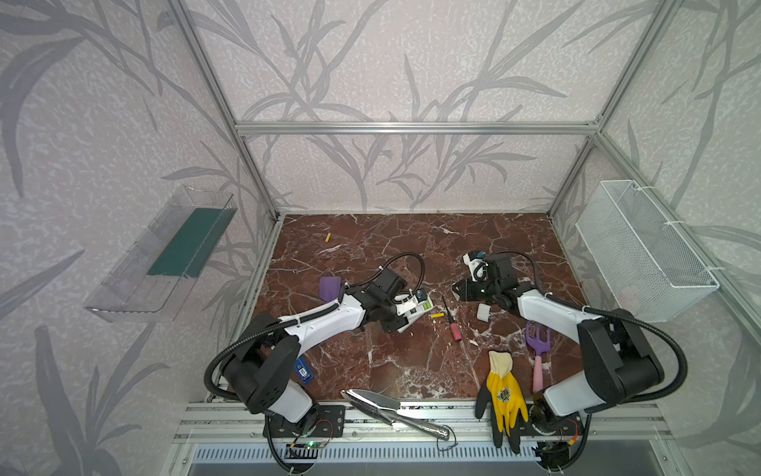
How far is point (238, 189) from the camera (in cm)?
103.6
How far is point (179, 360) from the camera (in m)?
0.761
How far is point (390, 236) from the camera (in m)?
1.169
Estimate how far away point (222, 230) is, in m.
0.756
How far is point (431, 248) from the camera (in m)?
1.128
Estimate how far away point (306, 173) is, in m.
1.140
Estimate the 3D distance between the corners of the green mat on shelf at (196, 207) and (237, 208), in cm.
11.9
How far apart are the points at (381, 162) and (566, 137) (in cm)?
66.4
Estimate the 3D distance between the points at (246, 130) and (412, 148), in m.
0.561
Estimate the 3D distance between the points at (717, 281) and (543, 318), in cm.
36.1
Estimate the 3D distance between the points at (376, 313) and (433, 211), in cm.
72.9
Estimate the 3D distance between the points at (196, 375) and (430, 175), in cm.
100.1
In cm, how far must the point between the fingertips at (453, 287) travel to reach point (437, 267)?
15.7
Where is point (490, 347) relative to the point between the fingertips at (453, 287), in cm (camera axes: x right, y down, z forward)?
10.7, 17.5, -4.0
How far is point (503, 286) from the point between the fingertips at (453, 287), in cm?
21.7
